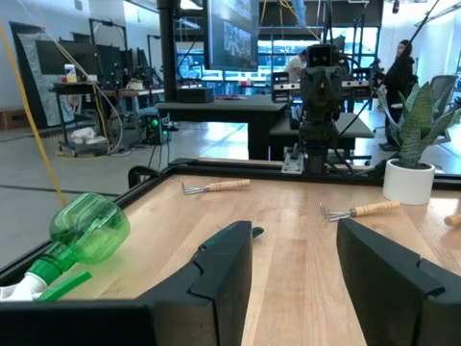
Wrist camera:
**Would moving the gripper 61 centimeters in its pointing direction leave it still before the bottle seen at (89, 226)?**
no

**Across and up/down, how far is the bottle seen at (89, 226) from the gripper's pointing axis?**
left: 23.5 centimeters, then down: 14.1 centimeters

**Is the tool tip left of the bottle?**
no

